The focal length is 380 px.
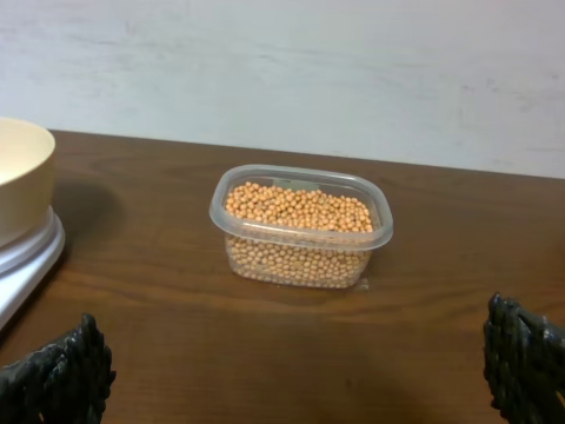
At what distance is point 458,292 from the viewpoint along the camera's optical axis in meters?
0.36

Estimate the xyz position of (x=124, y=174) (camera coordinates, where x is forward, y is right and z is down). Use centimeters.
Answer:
(49.8, -20.6, -4.8)

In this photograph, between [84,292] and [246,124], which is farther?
[246,124]

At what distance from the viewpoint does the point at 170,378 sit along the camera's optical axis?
0.26m

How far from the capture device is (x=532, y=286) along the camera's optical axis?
1.253ft

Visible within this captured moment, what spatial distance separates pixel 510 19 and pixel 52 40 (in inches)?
24.94

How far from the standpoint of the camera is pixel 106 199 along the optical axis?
444mm

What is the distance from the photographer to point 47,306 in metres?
0.30

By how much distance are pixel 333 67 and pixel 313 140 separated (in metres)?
0.11

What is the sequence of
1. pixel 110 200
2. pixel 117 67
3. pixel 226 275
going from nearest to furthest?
1. pixel 226 275
2. pixel 110 200
3. pixel 117 67

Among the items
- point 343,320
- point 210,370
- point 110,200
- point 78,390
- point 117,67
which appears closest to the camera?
point 78,390

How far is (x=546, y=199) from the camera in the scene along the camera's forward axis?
55.8cm

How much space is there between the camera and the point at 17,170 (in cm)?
36.0

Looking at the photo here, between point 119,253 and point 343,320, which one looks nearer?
point 343,320

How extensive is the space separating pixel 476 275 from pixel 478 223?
0.12 m

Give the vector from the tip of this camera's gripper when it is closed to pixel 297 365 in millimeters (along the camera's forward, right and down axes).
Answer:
(184, 10, 78)

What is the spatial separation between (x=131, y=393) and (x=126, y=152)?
391mm

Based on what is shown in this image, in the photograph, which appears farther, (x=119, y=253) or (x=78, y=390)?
(x=119, y=253)

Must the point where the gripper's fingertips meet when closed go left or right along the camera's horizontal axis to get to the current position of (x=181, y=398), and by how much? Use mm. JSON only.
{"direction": "left", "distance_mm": 66}

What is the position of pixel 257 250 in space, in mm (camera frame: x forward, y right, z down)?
(321, -21, 32)

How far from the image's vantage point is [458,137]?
1.966 ft

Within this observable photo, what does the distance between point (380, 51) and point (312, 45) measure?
0.10 metres

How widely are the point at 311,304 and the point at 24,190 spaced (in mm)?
242

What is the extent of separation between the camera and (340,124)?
589 millimetres

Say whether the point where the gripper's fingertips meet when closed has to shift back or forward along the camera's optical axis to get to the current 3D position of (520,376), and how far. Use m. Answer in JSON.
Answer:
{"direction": "back", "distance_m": 0.019}

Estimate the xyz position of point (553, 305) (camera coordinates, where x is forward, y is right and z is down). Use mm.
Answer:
(360, 259, 89)

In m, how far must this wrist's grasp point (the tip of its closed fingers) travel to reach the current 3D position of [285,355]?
0.20
